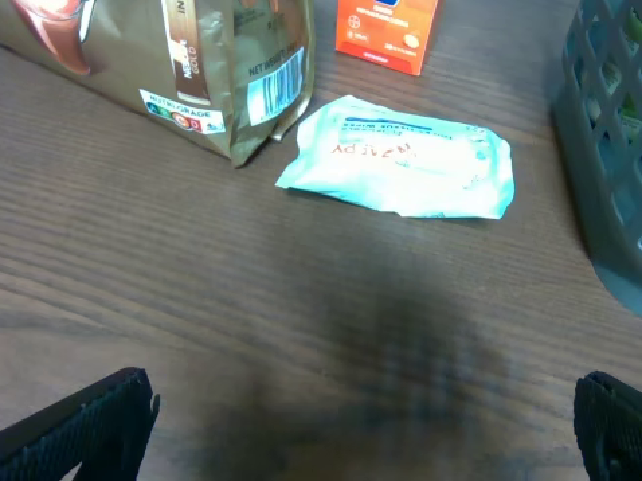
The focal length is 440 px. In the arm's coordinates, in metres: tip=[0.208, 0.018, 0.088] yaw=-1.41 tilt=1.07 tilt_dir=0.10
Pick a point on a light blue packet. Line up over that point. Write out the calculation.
Light blue packet: pixel (415, 165)
Going straight down, the gripper lands at: (332, 462)
Error right in the image: about 0.037 m
Error up in the image: about 0.140 m
Image right, in the arm's axes = (cos(yaw), sin(yaw)) = (cos(-1.41), sin(-1.41)) = (0.160, -0.987)
Image up, in the arm's axes = (-sin(yaw), cos(yaw)) = (0.987, 0.160)
Move = error right * image right + error up * image up = 0.037 * (0.160, -0.987) + 0.140 * (0.987, 0.160) = (0.144, -0.014) m
Target = tip + move = (0.208, 0.018) + (0.144, -0.014) = (0.352, 0.004) m
Distance to move = sqrt(0.144^2 + (-0.014)^2) = 0.145 m
Lined up before the move (within 0.02 m)? 0.145 >= 0.02, so no
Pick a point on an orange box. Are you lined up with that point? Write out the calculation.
Orange box: pixel (384, 23)
Going straight down, the gripper lands at: (332, 462)
Error right in the image: about 0.022 m
Error up in the image: about 0.269 m
Image right, in the arm's axes = (cos(yaw), sin(yaw)) = (cos(-1.41), sin(-1.41)) = (0.160, -0.987)
Image up, in the arm's axes = (-sin(yaw), cos(yaw)) = (0.987, 0.160)
Move = error right * image right + error up * image up = 0.022 * (0.160, -0.987) + 0.269 * (0.987, 0.160) = (0.269, 0.021) m
Target = tip + move = (0.208, 0.018) + (0.269, 0.021) = (0.477, 0.039) m
Distance to move = sqrt(0.269^2 + 0.021^2) = 0.270 m
Lined up (within 0.02 m)? 0.270 >= 0.02, so no
